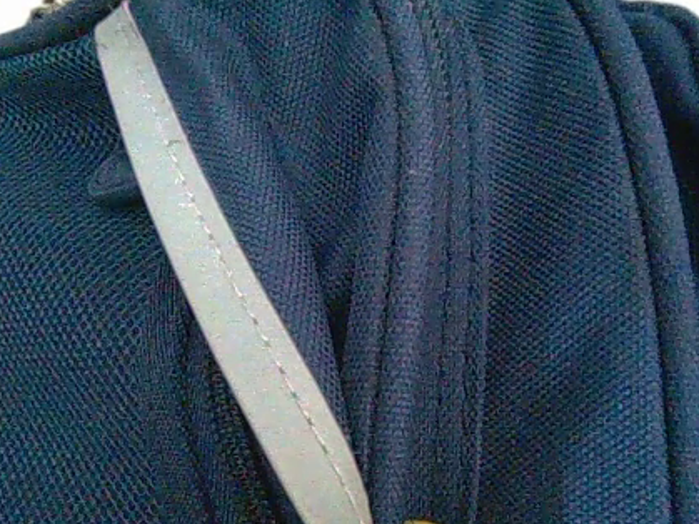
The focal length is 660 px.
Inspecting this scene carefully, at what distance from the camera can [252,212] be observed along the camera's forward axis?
0.09 meters

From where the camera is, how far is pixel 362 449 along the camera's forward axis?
0.08m

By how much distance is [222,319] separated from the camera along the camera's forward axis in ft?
0.26

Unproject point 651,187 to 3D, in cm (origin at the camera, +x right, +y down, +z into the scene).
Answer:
(4.4, -1.1, 9.4)

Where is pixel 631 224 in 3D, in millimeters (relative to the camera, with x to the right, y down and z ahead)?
(40, -5, 93)

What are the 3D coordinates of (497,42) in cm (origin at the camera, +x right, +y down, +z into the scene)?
(2.4, -3.5, 10.9)

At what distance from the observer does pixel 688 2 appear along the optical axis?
0.68 m

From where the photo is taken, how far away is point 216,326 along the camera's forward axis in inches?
3.11

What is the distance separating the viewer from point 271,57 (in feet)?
0.35

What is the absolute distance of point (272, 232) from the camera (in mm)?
88

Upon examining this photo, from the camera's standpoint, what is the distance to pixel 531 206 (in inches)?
3.98

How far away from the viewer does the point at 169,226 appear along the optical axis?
3.33 inches
